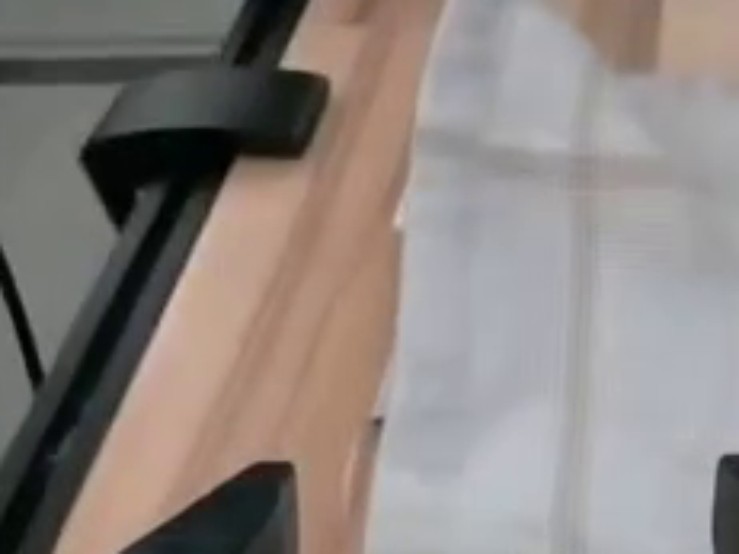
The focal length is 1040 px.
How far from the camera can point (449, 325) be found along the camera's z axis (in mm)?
199

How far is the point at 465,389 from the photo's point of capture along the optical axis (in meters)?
0.187

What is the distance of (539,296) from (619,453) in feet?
0.129

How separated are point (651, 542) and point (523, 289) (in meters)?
0.059

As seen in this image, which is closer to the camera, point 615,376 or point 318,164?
point 615,376

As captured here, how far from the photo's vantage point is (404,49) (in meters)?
0.266

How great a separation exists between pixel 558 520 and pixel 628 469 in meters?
0.015

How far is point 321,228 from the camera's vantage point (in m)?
0.226

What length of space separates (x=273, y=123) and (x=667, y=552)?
13.7cm

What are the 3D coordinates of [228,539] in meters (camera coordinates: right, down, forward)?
(-0.011, 0.021, 0.083)

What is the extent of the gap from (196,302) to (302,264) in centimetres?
2.3

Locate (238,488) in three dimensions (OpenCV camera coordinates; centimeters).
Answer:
(-1.2, 1.9, 9.4)

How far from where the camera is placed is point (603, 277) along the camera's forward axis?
19.9 cm

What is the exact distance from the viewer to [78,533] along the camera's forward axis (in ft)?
0.600

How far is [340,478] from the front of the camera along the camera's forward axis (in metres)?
0.179

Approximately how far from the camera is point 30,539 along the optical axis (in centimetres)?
18.5

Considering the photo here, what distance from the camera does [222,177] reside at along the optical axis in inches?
9.69

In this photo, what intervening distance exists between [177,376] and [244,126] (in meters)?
0.070

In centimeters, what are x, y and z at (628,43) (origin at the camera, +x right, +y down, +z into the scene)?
(6.2, -5.6, 24.9)
